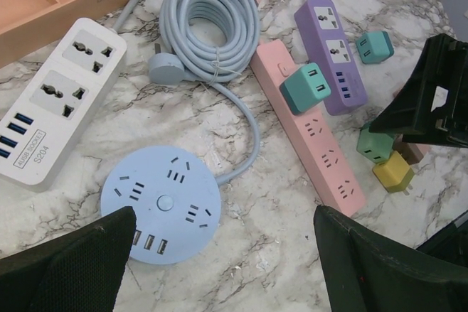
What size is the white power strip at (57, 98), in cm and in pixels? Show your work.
True size ≈ 15.8 cm
Opposite edges: (7, 179), (102, 27)
Apparent size = √((102 − 7)² + (179 − 27)²) = 179 px
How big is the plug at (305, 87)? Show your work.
True size ≈ 4.8 cm
Opposite edges: (285, 99), (324, 77)
Apparent size = √((324 − 285)² + (99 − 77)²) = 45 px
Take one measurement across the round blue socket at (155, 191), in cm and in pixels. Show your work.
True size ≈ 10.7 cm
Opposite edges: (130, 154), (196, 252)
Apparent size = √((196 − 130)² + (252 − 154)²) = 118 px
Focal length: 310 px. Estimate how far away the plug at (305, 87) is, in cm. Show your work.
Depth = focal length × true size ÷ apparent size = 310 × 4.8 ÷ 45 = 33.1 cm
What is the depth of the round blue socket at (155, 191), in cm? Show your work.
Depth = focal length × true size ÷ apparent size = 310 × 10.7 ÷ 118 = 28.1 cm
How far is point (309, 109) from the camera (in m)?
0.351
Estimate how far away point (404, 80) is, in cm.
50.8
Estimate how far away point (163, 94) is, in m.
0.329
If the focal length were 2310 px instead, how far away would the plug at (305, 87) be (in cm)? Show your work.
Depth = focal length × true size ÷ apparent size = 2310 × 4.8 ÷ 45 = 246.4 cm
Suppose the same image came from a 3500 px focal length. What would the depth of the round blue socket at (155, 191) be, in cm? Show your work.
Depth = focal length × true size ÷ apparent size = 3500 × 10.7 ÷ 118 = 317.4 cm
